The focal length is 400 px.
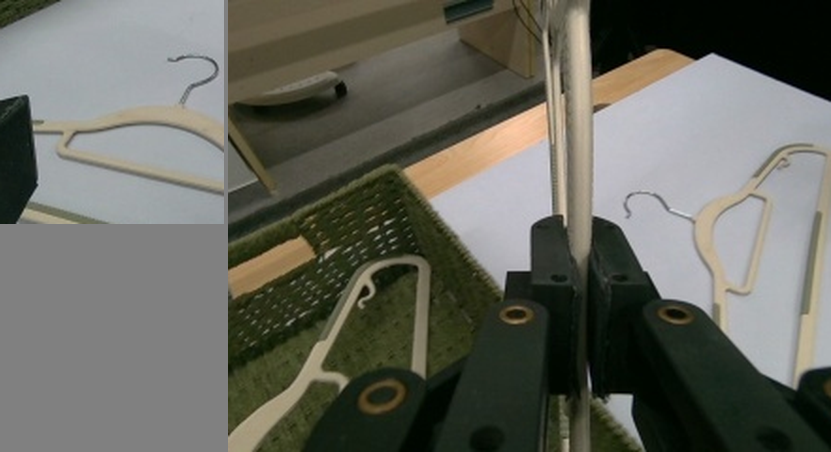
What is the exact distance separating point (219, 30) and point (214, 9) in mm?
47

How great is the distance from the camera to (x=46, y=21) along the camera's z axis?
47.4cm

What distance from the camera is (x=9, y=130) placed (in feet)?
0.28

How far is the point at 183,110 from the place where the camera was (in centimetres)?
31.5

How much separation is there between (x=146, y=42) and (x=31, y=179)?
0.33 metres

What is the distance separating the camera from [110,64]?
38.6 cm

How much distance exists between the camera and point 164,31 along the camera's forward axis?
16.40 inches

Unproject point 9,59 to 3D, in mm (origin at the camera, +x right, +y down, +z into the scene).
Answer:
(-102, -55, 421)

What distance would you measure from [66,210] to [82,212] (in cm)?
1.1

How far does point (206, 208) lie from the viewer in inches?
9.69

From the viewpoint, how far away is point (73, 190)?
0.28 metres

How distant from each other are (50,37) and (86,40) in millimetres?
43

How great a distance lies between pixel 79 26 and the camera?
452 millimetres

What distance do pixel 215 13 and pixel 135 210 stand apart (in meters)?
0.27

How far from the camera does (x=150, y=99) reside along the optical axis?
1.105 ft

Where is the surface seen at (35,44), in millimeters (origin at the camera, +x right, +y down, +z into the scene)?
(-79, -72, 435)

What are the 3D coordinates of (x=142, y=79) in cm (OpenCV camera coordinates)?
(2.9, -3.0, 35.9)

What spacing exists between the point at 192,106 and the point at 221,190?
0.09 m
